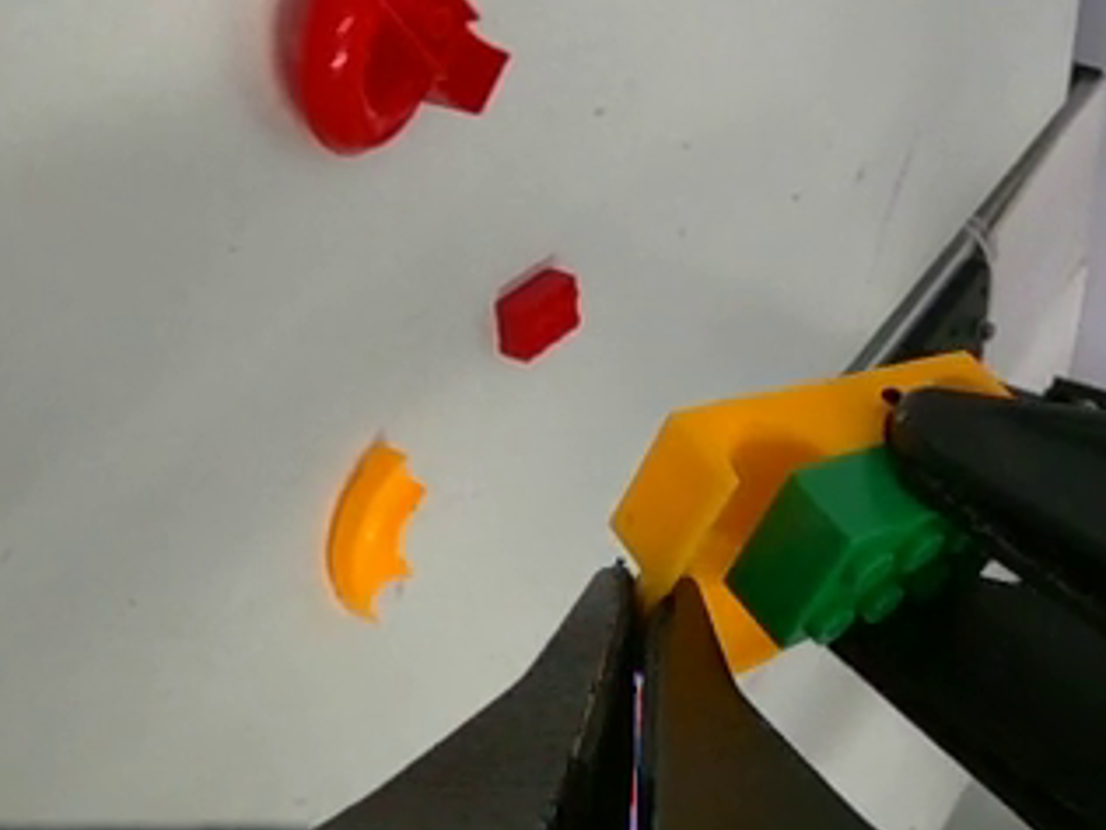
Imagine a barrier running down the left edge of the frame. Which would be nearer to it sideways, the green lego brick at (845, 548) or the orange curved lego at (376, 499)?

The orange curved lego.

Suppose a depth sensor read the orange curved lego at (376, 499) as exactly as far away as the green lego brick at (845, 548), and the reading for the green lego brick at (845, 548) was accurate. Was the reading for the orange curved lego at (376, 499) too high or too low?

Too low.

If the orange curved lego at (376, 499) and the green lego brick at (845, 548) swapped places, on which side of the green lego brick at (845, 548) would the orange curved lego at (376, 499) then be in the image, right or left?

Right.

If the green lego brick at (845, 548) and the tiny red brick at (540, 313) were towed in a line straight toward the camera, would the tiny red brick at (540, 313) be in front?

No.

